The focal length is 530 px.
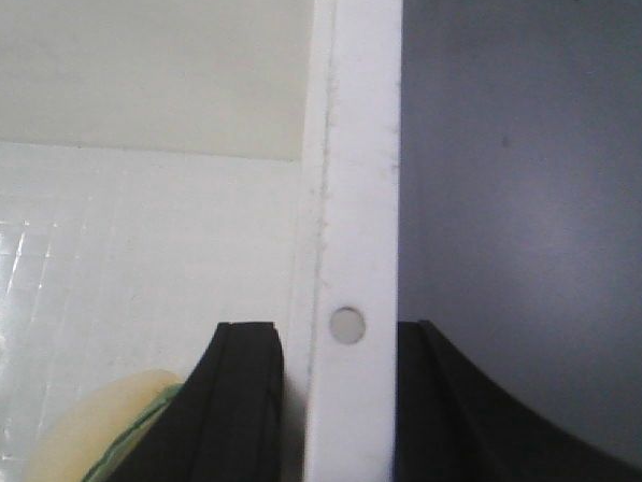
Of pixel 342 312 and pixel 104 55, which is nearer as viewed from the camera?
pixel 342 312

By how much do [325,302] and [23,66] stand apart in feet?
0.877

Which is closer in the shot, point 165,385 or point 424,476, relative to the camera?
point 424,476

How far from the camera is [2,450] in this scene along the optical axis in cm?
29.3

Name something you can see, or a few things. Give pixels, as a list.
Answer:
- pale yellow plush [70,452]

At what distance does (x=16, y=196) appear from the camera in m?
0.332

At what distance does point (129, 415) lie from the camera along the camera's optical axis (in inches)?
11.58

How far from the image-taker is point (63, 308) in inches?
12.19

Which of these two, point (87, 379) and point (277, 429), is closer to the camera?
point (277, 429)

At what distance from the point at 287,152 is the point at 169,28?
10.8 cm

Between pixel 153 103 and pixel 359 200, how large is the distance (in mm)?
214

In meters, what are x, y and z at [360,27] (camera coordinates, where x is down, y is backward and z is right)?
(-0.042, -0.103, 0.008)

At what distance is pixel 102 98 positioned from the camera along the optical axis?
0.278 m

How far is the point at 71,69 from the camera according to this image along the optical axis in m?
0.269

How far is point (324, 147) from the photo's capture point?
0.095 meters

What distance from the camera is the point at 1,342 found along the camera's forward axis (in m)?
0.302

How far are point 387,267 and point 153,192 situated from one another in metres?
0.271

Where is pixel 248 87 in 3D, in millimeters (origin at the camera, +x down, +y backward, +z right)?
(-73, -251, -34)
